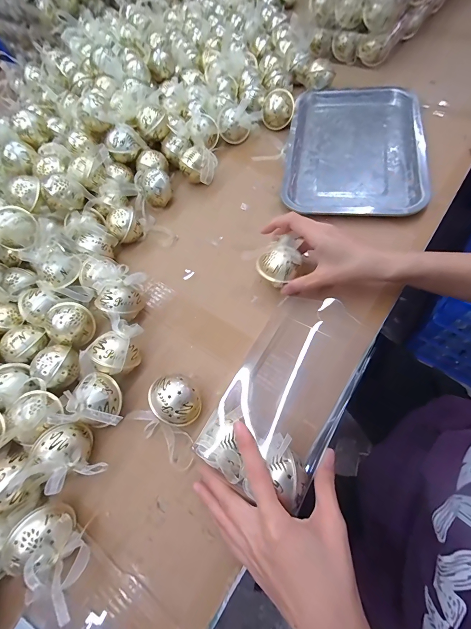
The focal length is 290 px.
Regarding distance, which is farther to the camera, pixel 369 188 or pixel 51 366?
pixel 369 188

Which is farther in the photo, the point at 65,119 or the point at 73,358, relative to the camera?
the point at 65,119

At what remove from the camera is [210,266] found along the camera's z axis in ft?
1.452

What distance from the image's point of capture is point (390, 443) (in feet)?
1.439

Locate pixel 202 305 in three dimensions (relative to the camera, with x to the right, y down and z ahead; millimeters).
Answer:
(-47, -13, 416)

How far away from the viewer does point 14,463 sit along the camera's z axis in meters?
0.308

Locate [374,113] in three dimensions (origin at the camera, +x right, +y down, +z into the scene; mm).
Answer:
(256, -369, 540)

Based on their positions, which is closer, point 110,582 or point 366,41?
point 110,582

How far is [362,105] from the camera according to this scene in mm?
552

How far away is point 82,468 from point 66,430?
0.140ft

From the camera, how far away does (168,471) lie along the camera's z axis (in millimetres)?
321

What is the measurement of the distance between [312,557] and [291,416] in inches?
4.93

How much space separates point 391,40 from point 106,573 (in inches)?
38.13

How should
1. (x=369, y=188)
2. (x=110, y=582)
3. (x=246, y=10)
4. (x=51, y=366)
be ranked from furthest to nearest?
(x=246, y=10)
(x=369, y=188)
(x=51, y=366)
(x=110, y=582)

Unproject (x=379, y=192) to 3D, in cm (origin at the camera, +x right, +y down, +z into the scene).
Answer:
(22.3, -18.9, 45.4)

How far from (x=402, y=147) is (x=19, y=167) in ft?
2.047

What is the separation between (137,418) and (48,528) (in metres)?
0.121

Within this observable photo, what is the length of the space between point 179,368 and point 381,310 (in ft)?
0.871

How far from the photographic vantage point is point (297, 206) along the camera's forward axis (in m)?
0.449

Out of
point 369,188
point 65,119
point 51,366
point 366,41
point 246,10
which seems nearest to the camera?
point 51,366

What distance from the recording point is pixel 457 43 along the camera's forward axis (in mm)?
629

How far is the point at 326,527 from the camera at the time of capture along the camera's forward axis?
0.238 m

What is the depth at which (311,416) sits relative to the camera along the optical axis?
32.9cm
